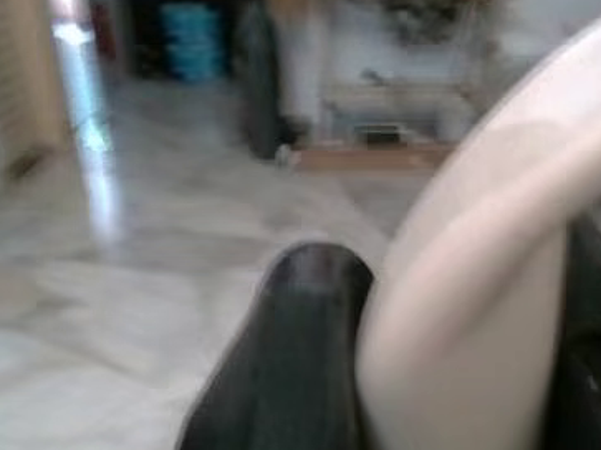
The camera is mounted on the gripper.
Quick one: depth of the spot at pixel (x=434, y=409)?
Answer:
~6 centimeters
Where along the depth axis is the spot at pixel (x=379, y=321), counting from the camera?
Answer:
~6 centimeters
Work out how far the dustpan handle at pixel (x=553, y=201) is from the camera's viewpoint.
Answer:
~7 centimeters
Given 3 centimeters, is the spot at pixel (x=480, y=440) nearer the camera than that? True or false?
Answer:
False
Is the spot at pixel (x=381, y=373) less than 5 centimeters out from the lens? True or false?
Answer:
False
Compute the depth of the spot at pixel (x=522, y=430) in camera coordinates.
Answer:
~6 centimeters
